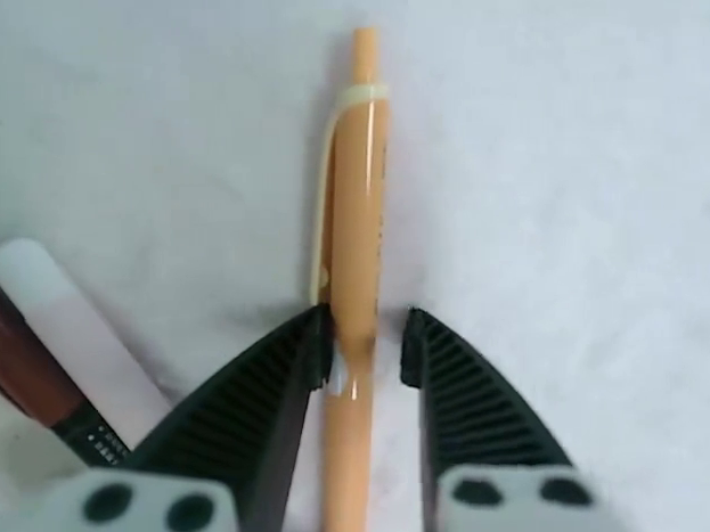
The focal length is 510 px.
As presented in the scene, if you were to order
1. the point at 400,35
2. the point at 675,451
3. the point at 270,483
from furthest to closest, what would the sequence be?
the point at 675,451
the point at 400,35
the point at 270,483

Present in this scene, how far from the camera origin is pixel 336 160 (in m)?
0.126

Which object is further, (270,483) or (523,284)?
(523,284)

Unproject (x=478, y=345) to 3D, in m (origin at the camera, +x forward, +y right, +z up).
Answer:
(0.140, 0.034, -0.022)

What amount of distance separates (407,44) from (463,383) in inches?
3.08

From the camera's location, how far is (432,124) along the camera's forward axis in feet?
0.410

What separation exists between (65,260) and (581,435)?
0.148 meters

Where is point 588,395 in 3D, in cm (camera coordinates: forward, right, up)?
(14.6, 6.7, -3.7)

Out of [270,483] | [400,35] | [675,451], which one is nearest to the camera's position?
[270,483]

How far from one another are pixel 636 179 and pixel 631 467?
0.086 m

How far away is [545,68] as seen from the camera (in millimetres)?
123

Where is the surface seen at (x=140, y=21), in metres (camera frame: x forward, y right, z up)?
(0.117, -0.048, 0.055)

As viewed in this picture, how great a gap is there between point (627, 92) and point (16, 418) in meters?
0.176

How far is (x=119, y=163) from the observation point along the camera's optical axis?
0.124m

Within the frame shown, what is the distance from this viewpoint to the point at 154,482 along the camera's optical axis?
0.262ft

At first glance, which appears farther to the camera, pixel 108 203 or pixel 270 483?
pixel 108 203

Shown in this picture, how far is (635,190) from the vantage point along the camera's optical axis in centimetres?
13.2

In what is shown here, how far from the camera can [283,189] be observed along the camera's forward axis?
128mm

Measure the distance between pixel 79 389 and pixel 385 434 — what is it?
0.267ft

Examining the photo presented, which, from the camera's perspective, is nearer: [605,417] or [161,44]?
[161,44]

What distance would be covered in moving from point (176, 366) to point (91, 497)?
6.4 centimetres

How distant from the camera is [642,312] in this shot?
141 millimetres

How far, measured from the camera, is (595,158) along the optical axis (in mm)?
129
